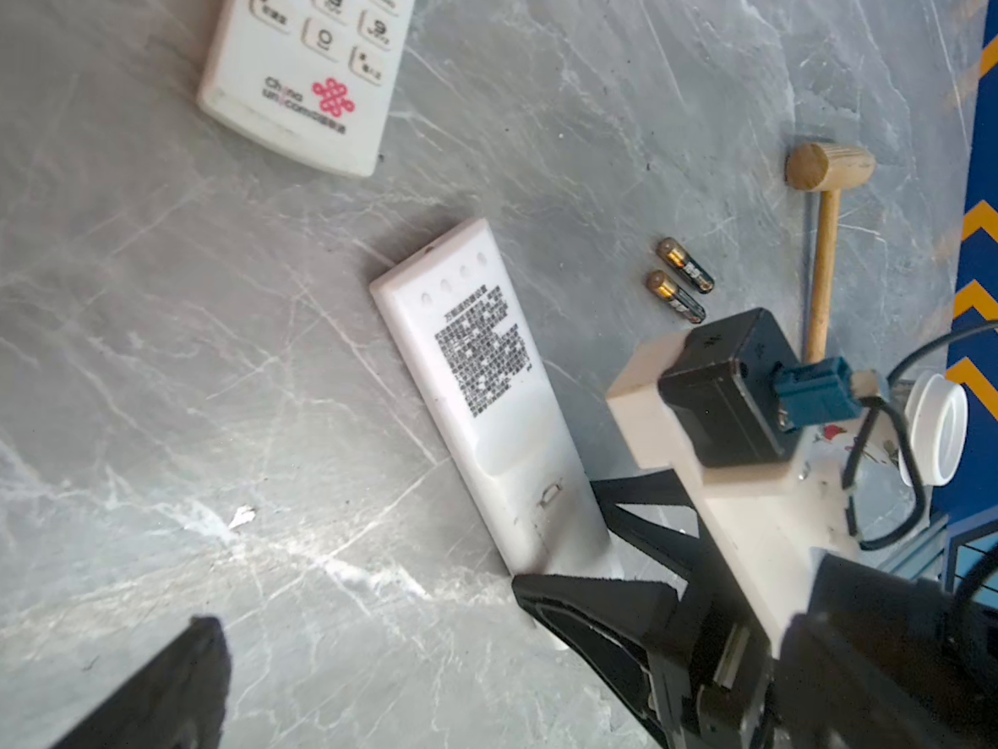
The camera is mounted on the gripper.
To put the wooden mallet on the opposite side of the white remote control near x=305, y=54 in the camera's view, should it be moved right or left? Answer: Left.
If this photo were cropped to just its right half, would most of the white remote control survive the crop? Answer: No.
Would a student be correct in claiming the camera is closer to the white remote control than to the wooden mallet? Answer: Yes.
Answer false or true: in the wrist camera view, the gripper is to the left of the wooden mallet. Answer: True.
